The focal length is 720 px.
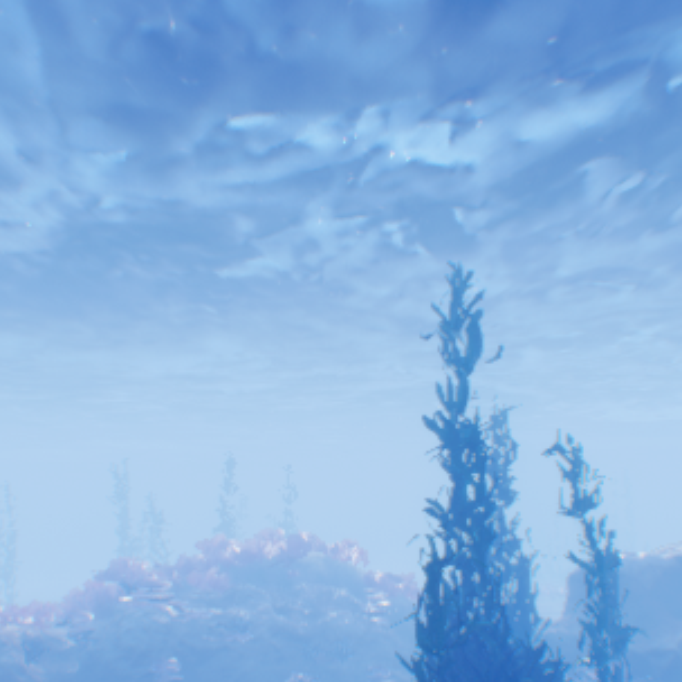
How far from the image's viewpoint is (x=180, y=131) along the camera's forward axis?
1506 cm

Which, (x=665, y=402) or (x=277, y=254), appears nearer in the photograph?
(x=277, y=254)

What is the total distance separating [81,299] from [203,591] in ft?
36.4

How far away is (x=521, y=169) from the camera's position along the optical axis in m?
17.0

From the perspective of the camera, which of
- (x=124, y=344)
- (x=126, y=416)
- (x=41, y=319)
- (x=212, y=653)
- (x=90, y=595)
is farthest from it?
(x=126, y=416)

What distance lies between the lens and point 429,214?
19261 millimetres

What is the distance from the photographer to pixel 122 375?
3814 centimetres

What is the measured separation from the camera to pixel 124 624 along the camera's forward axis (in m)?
17.0

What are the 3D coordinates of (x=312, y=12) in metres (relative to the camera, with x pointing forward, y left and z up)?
(11.90, 0.44, 4.90)

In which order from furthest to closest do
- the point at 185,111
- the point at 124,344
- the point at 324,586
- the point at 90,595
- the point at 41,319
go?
the point at 124,344 > the point at 41,319 > the point at 324,586 > the point at 90,595 > the point at 185,111

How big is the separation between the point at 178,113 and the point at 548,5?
6810 mm

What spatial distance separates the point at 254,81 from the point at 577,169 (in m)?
7.79

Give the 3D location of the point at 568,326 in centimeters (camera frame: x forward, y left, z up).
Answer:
(3069, -956, 38)

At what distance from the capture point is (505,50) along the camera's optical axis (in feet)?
42.4

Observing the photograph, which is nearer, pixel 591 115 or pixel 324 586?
pixel 591 115

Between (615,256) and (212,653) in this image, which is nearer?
(212,653)

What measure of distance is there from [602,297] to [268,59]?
58.4 ft

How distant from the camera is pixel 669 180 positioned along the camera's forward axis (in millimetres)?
17798

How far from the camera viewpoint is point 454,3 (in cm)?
1181

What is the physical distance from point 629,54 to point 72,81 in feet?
31.6

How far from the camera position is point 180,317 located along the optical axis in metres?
27.8

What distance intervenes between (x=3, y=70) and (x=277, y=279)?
11.7 m

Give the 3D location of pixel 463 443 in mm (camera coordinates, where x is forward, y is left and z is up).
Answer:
(10613, -1820, -1587)
